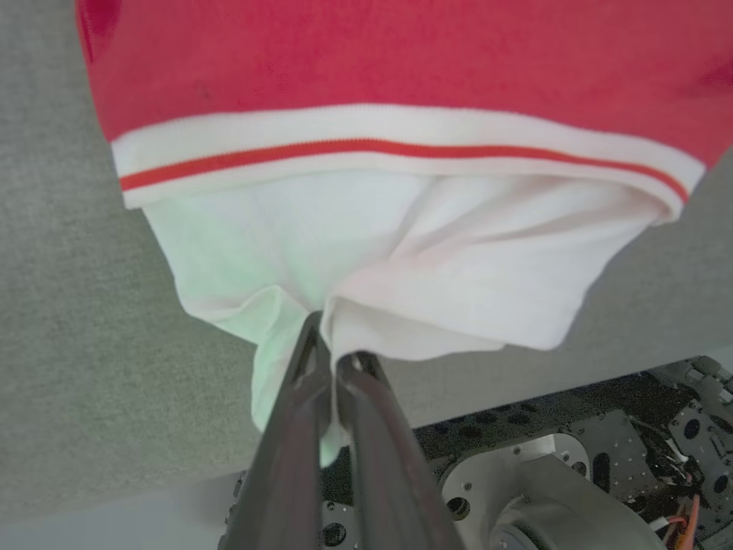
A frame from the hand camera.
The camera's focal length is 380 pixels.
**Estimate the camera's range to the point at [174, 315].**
0.108 m

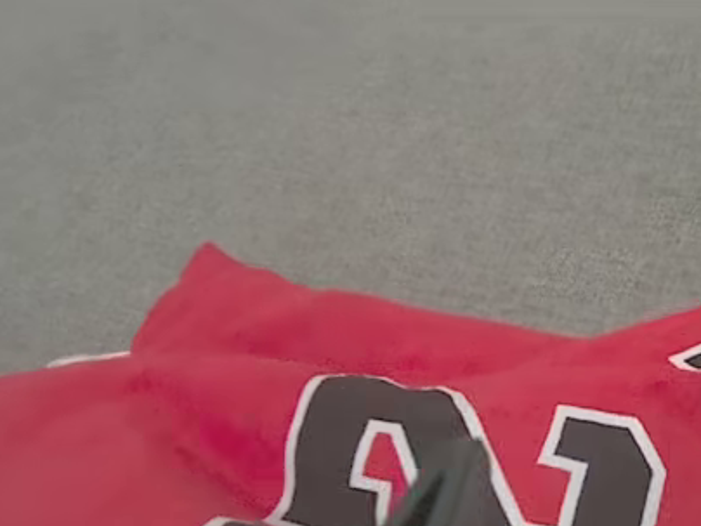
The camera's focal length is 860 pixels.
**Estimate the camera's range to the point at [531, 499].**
0.165 m

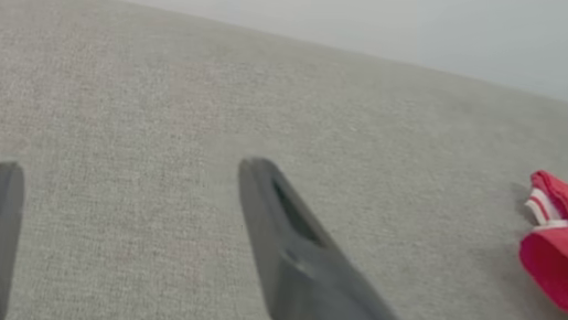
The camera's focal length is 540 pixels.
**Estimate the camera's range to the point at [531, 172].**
0.387 m

